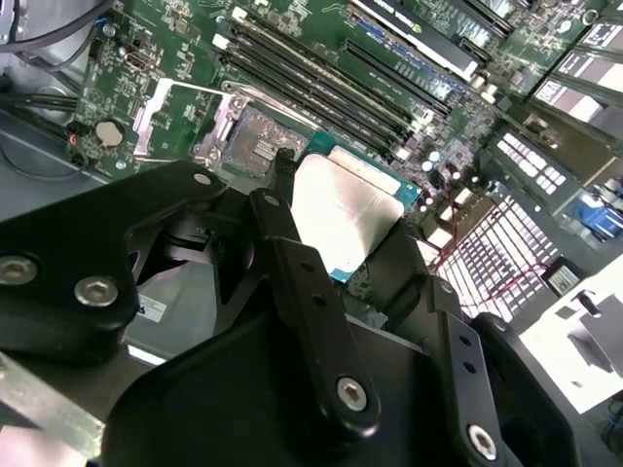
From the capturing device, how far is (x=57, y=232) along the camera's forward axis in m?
0.07

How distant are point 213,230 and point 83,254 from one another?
4.0 centimetres

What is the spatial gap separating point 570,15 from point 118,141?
333 millimetres

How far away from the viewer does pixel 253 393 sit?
0.205 ft

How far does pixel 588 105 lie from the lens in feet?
0.96

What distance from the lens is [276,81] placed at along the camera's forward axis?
277 millimetres

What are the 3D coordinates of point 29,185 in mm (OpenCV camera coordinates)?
(-202, -33, 275)

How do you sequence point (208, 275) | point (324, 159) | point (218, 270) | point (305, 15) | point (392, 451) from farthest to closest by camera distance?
1. point (208, 275)
2. point (305, 15)
3. point (324, 159)
4. point (218, 270)
5. point (392, 451)

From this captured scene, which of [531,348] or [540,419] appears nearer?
[540,419]

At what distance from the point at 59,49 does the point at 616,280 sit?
38.2 centimetres

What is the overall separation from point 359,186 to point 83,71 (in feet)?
0.88

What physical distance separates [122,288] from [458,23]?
27.3 centimetres

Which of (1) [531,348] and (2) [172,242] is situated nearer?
(2) [172,242]

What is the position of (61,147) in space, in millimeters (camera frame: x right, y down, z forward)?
(-209, -71, 322)

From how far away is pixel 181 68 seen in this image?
0.909 feet

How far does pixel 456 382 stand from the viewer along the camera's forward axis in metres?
0.08

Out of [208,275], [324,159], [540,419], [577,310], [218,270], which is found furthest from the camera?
[208,275]

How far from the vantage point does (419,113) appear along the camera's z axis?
0.28m

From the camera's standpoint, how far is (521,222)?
0.830 feet

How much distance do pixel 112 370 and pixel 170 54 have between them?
26.6 centimetres

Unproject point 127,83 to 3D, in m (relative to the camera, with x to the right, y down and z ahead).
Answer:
(-0.136, -0.110, 0.284)

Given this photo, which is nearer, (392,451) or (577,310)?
(392,451)

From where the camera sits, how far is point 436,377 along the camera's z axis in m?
0.08
